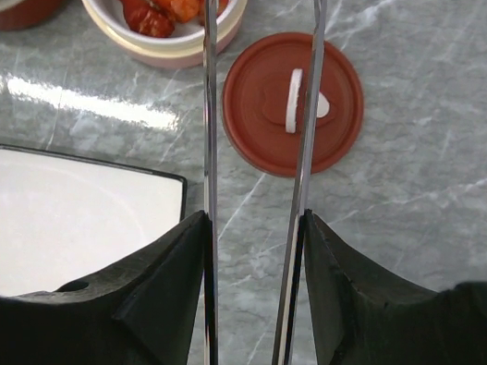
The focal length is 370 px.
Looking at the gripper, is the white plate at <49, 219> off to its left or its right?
left
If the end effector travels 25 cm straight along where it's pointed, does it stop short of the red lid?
nope
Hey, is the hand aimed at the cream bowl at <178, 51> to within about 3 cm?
nope
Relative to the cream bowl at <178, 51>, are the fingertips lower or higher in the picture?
lower
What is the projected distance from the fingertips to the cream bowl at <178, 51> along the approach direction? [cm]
14.0
